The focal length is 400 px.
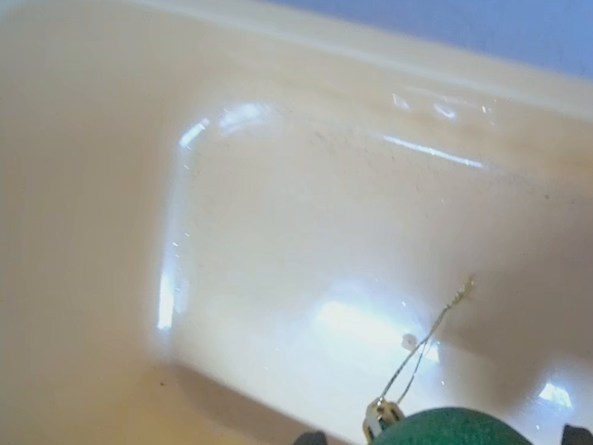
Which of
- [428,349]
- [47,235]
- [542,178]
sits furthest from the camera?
[47,235]

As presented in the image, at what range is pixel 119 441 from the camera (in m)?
0.17

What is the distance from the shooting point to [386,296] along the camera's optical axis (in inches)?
5.61

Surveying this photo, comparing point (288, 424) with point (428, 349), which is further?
point (288, 424)

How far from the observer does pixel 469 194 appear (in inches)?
4.94

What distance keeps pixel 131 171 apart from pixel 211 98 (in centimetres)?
3.8

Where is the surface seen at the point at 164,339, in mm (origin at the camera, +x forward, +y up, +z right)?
(190, -46, -51)

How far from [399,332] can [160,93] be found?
115mm

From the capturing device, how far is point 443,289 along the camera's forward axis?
13.3 cm

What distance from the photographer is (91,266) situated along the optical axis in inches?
6.70

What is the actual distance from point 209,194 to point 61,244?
4.8 centimetres

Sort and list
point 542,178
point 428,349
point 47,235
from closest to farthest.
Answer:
point 542,178 < point 428,349 < point 47,235

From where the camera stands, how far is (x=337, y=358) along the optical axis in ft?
0.51

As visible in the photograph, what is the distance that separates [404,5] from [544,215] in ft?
0.27

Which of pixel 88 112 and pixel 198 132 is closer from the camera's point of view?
pixel 88 112

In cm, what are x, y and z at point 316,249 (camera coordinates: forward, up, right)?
(15.4, -0.9, 0.9)

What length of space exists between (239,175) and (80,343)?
7.9cm

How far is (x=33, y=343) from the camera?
162mm

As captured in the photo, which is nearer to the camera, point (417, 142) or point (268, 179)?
point (417, 142)

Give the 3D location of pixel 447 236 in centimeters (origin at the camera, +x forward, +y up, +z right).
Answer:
(13.1, -0.5, 5.2)

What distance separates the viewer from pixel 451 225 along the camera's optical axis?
13.0 centimetres

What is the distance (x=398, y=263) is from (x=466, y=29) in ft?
0.26

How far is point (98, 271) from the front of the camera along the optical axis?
0.566 feet
